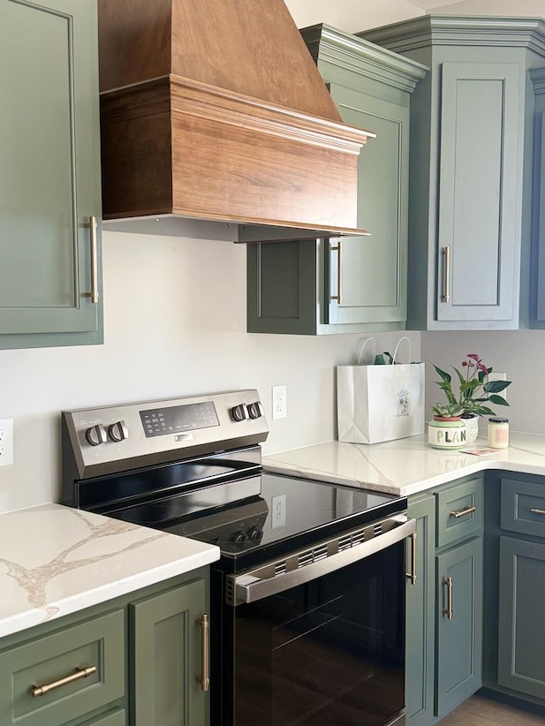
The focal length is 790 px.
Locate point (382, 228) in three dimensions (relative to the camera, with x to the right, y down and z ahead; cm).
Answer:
(38, -46, 272)

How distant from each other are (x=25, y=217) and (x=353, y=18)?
1881 mm

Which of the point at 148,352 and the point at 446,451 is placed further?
the point at 446,451

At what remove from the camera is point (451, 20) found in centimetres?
273

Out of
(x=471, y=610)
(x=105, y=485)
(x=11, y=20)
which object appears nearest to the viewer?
(x=11, y=20)

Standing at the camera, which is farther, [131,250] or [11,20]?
[131,250]

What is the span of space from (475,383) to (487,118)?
96cm

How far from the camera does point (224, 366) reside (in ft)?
8.46

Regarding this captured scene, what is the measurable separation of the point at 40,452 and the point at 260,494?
63 cm

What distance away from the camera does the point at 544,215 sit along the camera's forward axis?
2.95m

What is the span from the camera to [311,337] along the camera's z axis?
9.53 ft

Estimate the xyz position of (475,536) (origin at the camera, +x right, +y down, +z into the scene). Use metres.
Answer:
(0.70, 0.59, 2.72)

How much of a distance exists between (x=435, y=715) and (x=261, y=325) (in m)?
1.39

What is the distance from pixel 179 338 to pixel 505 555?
1336 mm

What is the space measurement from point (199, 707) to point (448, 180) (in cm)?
194

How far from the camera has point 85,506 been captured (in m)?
2.04

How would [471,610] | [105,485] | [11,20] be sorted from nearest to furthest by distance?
[11,20] → [105,485] → [471,610]

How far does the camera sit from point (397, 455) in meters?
2.77

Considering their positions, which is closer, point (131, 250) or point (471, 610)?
point (131, 250)

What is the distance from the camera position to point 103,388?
219 cm

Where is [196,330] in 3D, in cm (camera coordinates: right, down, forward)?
(-24, -10, 248)

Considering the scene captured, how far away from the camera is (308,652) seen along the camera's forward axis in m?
1.93

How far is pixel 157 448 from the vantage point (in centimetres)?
219
